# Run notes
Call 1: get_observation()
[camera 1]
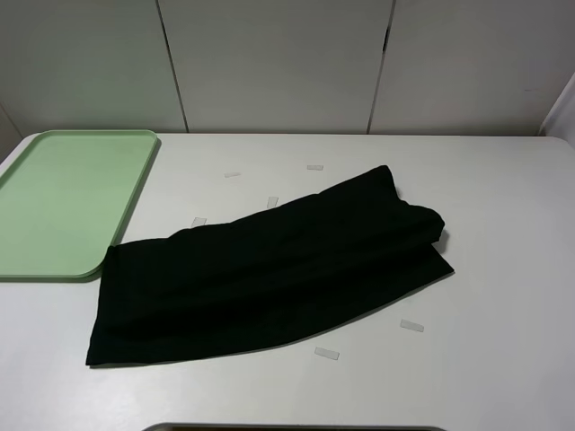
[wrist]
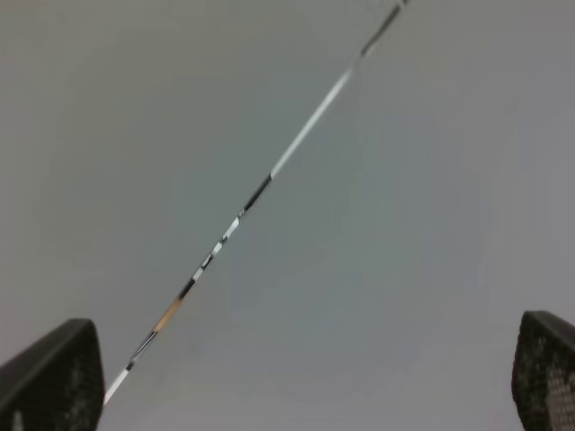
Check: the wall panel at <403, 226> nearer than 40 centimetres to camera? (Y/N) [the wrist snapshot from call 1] N.
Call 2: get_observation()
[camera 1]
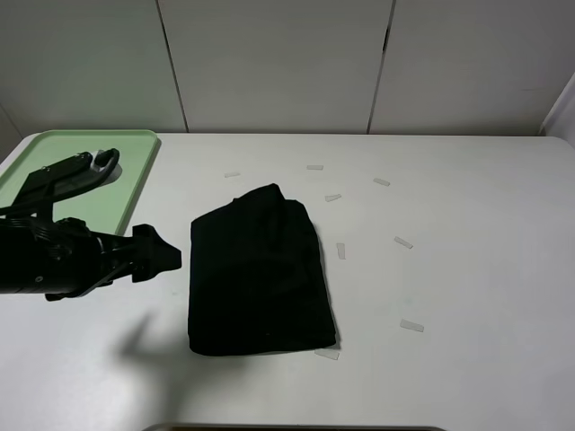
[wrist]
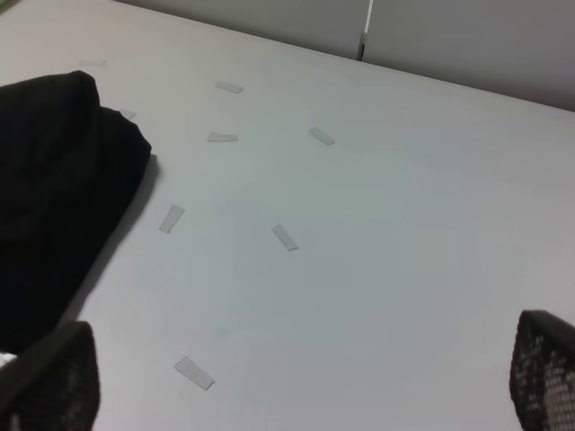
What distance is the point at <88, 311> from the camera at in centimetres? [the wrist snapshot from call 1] About 49.6 centimetres from the camera.
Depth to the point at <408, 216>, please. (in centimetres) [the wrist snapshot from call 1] Maybe 48.6 centimetres.
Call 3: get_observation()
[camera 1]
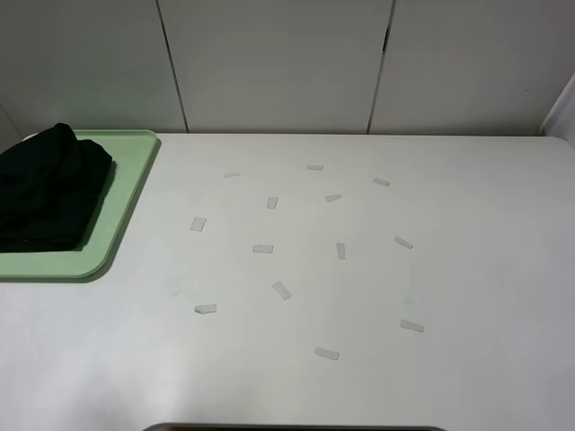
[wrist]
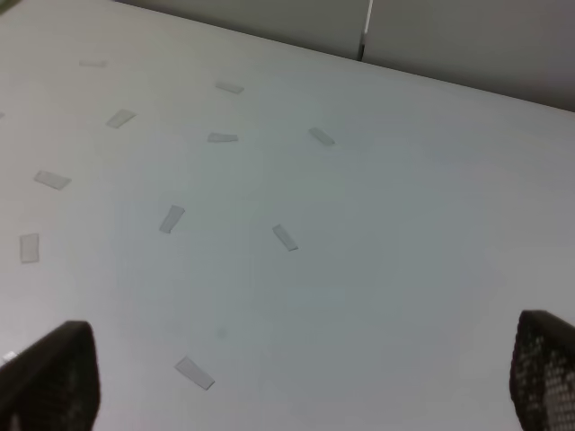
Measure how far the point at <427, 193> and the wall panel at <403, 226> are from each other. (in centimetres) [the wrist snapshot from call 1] That's roughly 3.5 centimetres.
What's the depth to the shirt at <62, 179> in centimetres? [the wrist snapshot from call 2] 41.3 centimetres, roughly.
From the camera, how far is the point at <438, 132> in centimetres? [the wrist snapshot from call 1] Roughly 47.5 centimetres.
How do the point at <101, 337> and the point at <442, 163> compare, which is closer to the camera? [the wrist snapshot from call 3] Going with the point at <101, 337>.
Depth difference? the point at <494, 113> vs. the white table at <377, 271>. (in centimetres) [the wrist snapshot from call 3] By about 16.1 centimetres.
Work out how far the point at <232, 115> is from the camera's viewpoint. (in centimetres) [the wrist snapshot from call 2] Its depth is about 56.3 centimetres.
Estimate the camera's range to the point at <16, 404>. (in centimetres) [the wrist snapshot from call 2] I'd estimate 8.8 centimetres.
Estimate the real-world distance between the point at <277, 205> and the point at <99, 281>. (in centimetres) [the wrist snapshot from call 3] 16.1 centimetres or so.
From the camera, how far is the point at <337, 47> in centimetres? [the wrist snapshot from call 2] The point at <337, 47> sits about 66.0 centimetres away.
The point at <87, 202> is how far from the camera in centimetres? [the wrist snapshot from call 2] Maybe 41.7 centimetres.
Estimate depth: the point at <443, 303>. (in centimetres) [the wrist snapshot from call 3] It's roughly 42.4 centimetres from the lens.
